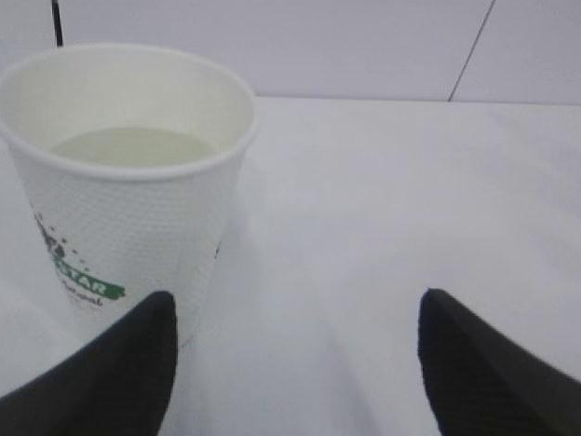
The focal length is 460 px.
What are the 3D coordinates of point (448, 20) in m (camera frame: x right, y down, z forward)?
(0.175, -0.218, 0.503)

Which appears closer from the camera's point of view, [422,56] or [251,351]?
[251,351]

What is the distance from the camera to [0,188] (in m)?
0.278

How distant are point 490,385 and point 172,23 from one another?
41.2cm

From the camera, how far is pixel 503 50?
55.6cm

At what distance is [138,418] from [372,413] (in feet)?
0.492

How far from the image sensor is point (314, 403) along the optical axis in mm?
213

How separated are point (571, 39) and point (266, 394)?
60.3cm

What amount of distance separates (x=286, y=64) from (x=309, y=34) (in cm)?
3.8

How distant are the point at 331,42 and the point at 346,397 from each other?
0.370 meters

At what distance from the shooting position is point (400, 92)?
1.797 feet

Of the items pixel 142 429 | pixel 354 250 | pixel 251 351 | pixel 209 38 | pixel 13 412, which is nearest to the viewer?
pixel 13 412

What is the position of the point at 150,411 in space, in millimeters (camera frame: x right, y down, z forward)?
(-31, 42, 102)

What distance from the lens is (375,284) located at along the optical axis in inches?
11.49

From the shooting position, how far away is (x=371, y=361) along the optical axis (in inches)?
9.56

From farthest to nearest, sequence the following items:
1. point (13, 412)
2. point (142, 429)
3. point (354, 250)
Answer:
point (354, 250)
point (142, 429)
point (13, 412)

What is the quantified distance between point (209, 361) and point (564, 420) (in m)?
0.170

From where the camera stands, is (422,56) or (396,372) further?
(422,56)

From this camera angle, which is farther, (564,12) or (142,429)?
(564,12)

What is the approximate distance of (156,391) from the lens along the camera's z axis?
10.6 centimetres

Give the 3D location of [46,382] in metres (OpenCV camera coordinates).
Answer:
(-0.042, 0.028, 0.080)

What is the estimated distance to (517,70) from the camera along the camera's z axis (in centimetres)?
58.6

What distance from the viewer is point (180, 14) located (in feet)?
1.337
